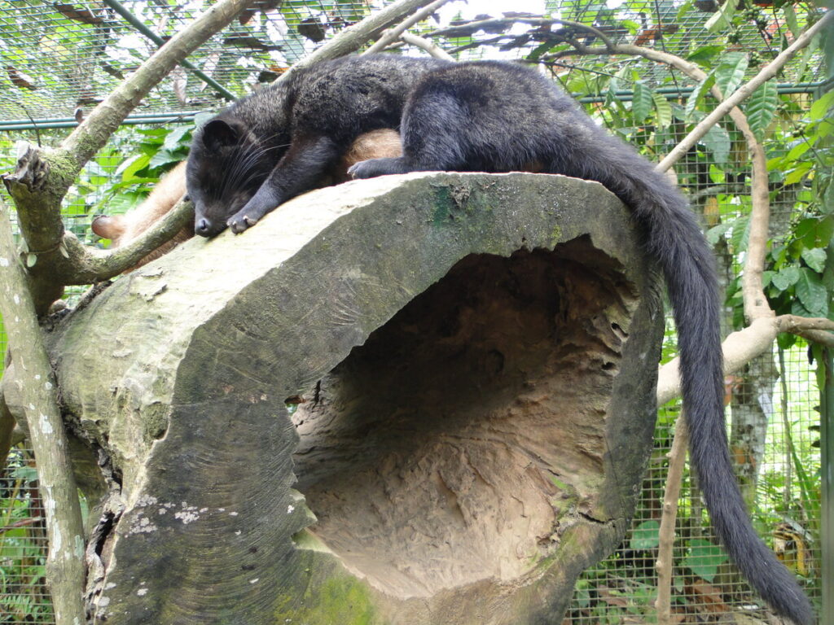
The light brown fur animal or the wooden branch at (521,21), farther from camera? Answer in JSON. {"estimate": "wooden branch"}
